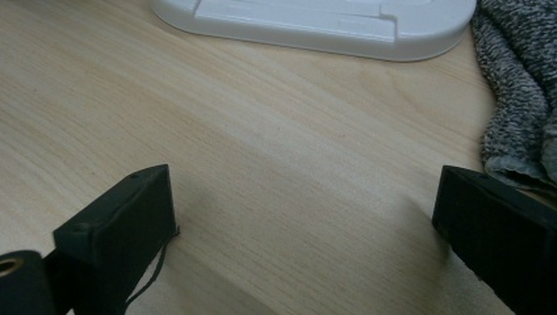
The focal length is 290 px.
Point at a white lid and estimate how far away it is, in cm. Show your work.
Location: (315, 20)
Edges: (184, 30), (463, 30)
Size in the image = 463 - 184 = 279 px
Actual size ≈ 13.2 cm
Distance = focal length × actual size / size in the image = 290 × 13.2 / 279 = 13.7 cm
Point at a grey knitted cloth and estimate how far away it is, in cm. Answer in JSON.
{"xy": [519, 92], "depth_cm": 11.1}
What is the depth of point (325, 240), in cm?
9.8
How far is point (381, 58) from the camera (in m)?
0.134
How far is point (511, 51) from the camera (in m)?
0.122
